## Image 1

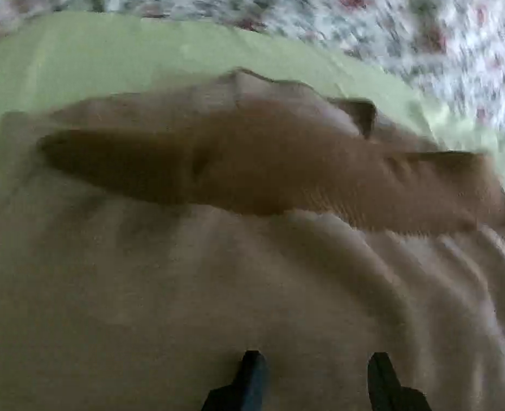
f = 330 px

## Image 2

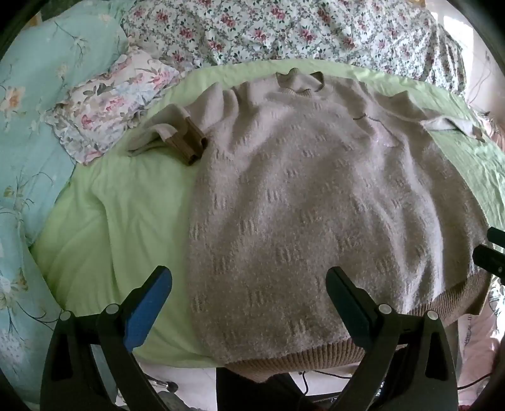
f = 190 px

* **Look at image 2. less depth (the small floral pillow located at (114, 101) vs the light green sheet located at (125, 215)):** The light green sheet
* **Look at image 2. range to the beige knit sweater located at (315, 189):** 22.8 cm
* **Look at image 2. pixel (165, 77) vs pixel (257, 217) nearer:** Pixel (257, 217)
